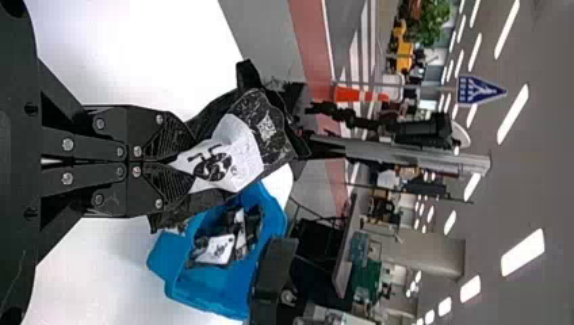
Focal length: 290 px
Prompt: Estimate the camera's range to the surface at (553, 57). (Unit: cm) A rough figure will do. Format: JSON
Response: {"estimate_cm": 387}

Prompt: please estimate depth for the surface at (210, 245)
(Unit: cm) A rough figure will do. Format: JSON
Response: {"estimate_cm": 48}

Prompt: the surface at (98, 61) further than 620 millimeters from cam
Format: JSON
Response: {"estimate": false}

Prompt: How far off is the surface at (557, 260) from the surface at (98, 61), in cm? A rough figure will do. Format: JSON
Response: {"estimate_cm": 418}

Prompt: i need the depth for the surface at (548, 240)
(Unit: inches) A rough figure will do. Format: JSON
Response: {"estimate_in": 127}

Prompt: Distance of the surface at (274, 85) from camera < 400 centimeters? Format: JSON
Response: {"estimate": true}

